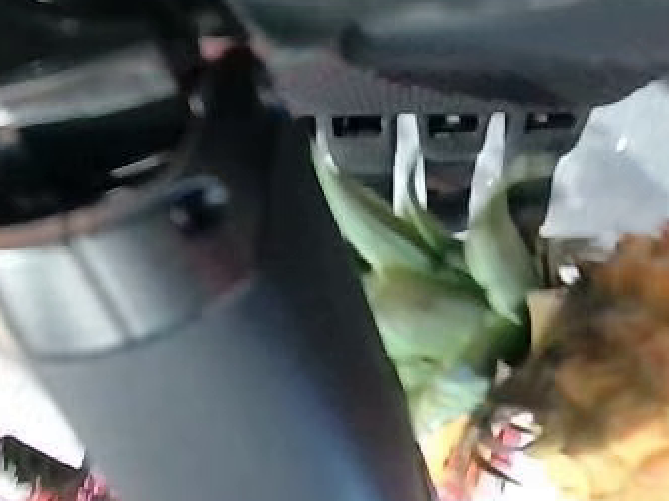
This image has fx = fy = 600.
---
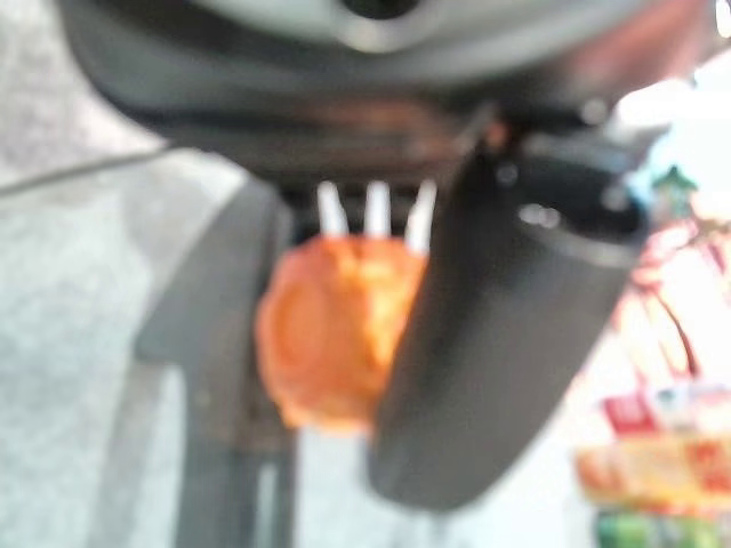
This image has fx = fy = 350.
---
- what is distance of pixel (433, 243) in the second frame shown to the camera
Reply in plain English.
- In camera coordinates, pixel (433, 243) in the second frame shown has a depth of 0.057 m.
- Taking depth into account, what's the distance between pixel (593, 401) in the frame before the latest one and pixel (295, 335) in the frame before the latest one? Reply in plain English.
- The estimated distance from pixel (295, 335) in the frame before the latest one to pixel (593, 401) in the frame before the latest one is 0.081 m.
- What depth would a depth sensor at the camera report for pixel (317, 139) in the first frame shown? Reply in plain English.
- The distance between the lens and pixel (317, 139) in the first frame shown is 0.124 m.
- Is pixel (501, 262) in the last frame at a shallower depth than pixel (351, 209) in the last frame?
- Yes.
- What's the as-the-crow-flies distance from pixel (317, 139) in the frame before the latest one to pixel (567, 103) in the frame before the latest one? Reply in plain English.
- Going straight from pixel (317, 139) in the frame before the latest one to pixel (567, 103) in the frame before the latest one covers 0.057 m.
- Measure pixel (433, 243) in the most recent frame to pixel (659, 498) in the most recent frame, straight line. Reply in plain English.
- The distance from pixel (433, 243) in the most recent frame to pixel (659, 498) in the most recent frame is 0.407 m.
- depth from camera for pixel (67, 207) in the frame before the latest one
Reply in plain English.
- Looking through the camera, pixel (67, 207) in the frame before the latest one is about 0.064 m away.
